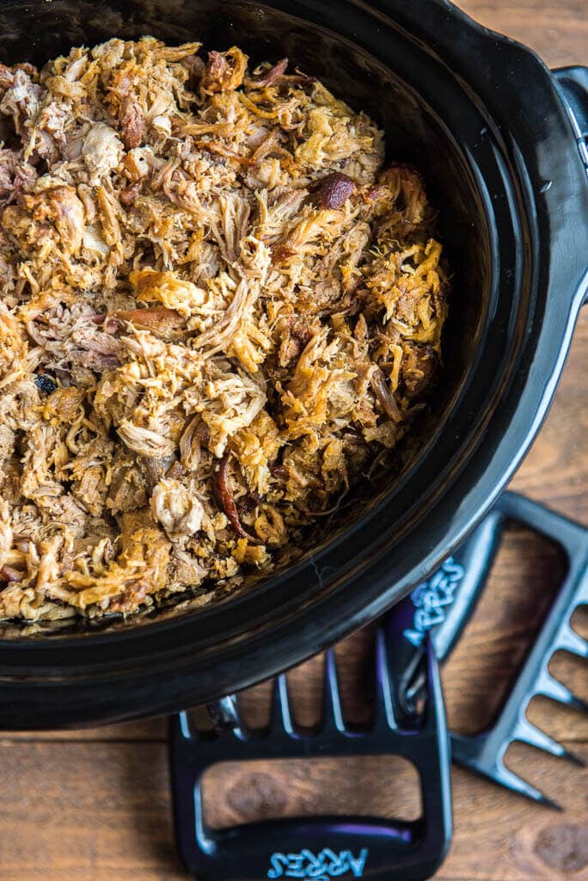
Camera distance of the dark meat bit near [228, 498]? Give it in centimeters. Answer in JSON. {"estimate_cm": 45.1}
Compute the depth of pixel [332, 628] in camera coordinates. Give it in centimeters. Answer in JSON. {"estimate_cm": 41.4}
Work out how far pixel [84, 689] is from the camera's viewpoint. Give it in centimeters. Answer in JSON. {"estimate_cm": 41.8}
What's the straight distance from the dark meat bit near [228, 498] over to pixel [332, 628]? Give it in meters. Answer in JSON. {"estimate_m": 0.069}
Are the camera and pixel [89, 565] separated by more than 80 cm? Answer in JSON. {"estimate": false}
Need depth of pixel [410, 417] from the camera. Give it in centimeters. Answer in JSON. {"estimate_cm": 46.2}
